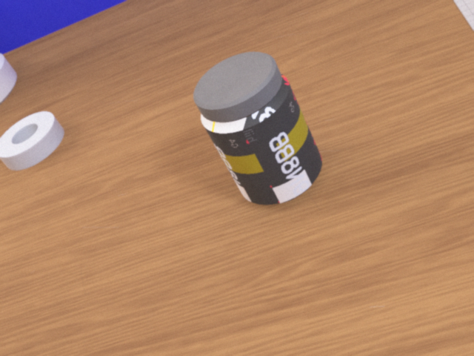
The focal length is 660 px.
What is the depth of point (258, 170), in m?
0.451
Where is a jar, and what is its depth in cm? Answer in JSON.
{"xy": [258, 128], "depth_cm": 42.9}
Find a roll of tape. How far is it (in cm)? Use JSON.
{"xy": [35, 146], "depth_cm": 66.3}
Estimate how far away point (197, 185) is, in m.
0.536
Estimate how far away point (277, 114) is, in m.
0.430
